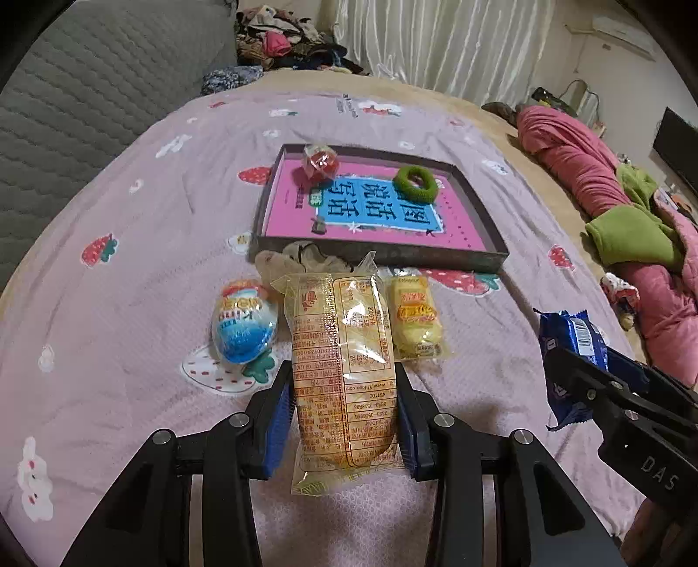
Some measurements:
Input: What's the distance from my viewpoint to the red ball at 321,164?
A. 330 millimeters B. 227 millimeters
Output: A
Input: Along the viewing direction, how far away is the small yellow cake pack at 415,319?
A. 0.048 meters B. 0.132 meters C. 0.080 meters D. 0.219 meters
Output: D
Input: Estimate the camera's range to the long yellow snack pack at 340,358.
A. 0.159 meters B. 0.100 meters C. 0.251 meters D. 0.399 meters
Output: B
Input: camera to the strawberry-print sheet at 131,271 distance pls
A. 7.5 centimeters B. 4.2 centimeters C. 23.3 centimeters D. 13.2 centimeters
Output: C
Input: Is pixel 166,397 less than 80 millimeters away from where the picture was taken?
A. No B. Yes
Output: A
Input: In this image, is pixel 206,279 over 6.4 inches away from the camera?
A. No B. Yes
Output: B
